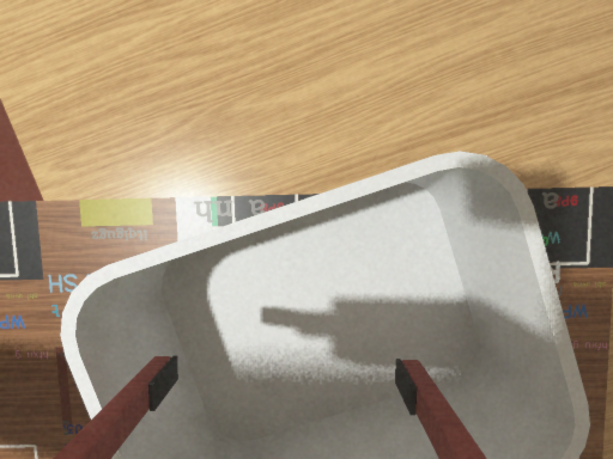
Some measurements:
lateral and vertical fingertip move to the spot at (510,371) ... right by 13.6 cm; down by 2.6 cm
shift to point the jaws at the spot at (511,148) ... right by 15.6 cm; up by 11.7 cm
the bin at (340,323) offset from gripper (L/R) ... right by 3.4 cm
the spot at (417,203) side relative to gripper (left/right) ... right
the bin forward offset from the gripper tips along the gripper's pointing direction ... 7.9 cm
gripper line to the spot at (417,203), vertical (wrist cam) ... up by 7.8 cm
